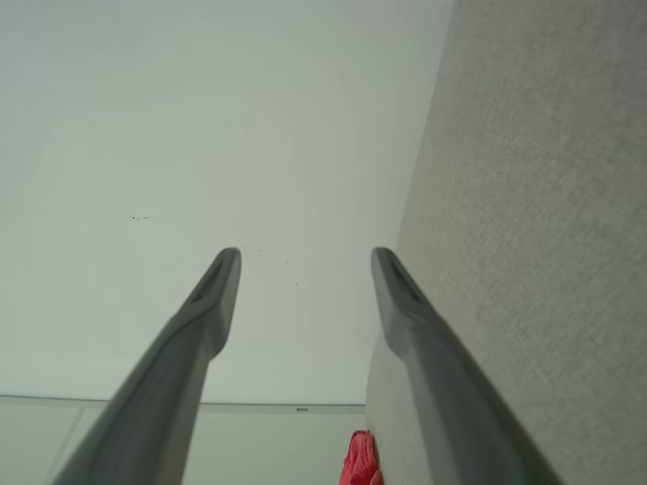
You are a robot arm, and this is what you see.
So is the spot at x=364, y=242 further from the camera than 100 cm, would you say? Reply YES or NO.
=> NO
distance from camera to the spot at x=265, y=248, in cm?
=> approximately 73 cm
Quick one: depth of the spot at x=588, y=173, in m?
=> approximately 0.15 m
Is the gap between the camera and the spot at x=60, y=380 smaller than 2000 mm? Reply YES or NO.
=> YES
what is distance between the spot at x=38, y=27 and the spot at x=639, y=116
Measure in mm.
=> approximately 717 mm
